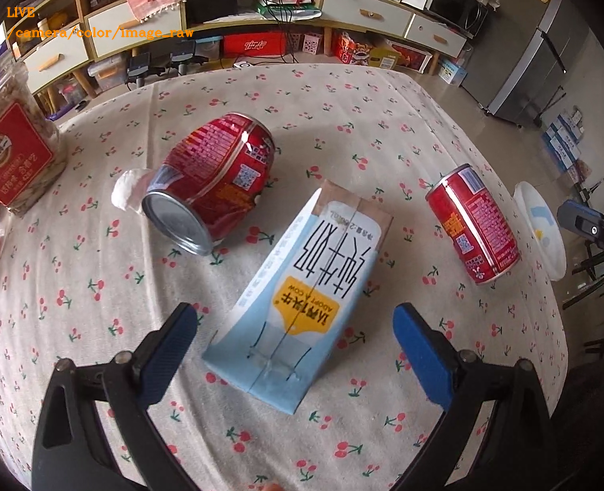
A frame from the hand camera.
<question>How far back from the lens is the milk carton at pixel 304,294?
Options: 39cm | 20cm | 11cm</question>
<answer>11cm</answer>
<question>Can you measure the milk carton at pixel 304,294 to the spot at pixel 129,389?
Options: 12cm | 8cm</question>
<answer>8cm</answer>
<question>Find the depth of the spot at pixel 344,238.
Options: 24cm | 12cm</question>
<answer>12cm</answer>
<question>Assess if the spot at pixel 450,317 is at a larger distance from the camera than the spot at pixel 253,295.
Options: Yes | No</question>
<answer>Yes</answer>
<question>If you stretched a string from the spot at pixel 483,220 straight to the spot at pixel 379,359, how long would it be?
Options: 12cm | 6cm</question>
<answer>12cm</answer>
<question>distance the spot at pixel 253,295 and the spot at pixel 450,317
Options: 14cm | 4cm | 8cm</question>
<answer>14cm</answer>
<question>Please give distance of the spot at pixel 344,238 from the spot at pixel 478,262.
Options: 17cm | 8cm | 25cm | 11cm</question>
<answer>11cm</answer>
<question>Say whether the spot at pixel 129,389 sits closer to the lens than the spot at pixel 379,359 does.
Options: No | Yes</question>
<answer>Yes</answer>
